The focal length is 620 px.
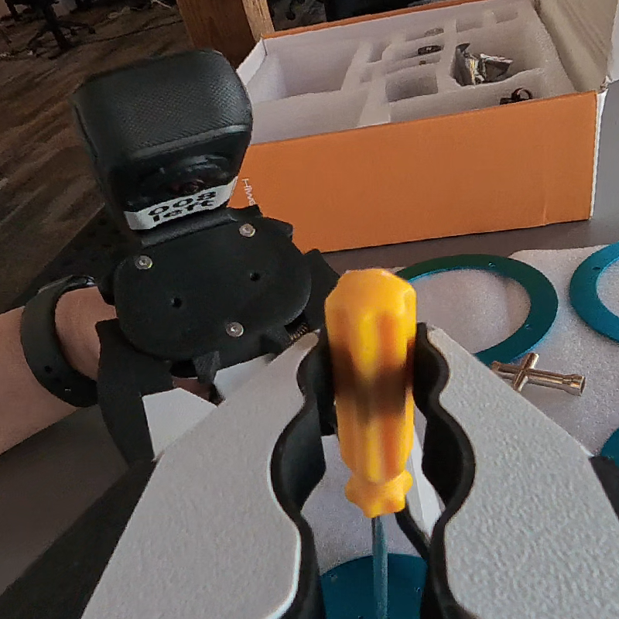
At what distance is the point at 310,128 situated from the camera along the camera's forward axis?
1.837 ft

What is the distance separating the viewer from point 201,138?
0.569 ft

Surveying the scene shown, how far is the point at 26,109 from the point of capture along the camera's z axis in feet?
15.916

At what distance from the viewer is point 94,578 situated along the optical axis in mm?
76

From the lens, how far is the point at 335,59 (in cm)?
69.0

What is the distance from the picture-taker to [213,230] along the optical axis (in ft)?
0.823

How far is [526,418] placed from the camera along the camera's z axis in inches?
3.87

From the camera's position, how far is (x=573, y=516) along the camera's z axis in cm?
7.8

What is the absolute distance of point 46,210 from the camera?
3.003 m
